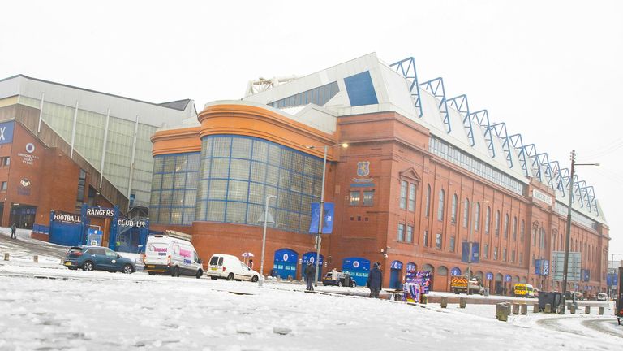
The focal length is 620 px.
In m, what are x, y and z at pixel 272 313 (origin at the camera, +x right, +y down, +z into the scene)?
(-0.91, 3.18, 14.29)

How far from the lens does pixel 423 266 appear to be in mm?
67500

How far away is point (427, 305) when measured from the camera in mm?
31469

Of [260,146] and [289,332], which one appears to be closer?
[289,332]

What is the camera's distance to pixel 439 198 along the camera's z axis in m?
72.0

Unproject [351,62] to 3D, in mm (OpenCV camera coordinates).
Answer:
(4449, -12539, 68500)

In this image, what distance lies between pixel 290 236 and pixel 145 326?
5012 cm

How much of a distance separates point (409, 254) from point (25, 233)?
134 ft

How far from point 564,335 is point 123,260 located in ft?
85.4

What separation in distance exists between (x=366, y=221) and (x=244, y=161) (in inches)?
556

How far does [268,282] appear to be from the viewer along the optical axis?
4516cm

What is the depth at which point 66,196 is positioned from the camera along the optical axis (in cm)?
7388

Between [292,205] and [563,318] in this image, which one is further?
[292,205]

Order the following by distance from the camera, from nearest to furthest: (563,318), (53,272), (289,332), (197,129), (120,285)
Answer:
(289,332) → (120,285) → (53,272) → (563,318) → (197,129)

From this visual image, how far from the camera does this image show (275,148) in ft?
192

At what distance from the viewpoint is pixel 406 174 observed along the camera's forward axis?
63.6 meters

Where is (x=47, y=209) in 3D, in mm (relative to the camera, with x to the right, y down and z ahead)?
(-30780, 3924, 72062)

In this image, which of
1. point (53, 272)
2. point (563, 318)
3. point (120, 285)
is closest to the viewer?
point (120, 285)

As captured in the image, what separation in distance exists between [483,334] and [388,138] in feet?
158

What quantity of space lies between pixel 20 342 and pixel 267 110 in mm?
50846

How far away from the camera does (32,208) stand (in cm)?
7256

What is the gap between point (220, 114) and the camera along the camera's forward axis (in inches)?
2244

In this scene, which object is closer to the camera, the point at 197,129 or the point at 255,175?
the point at 255,175
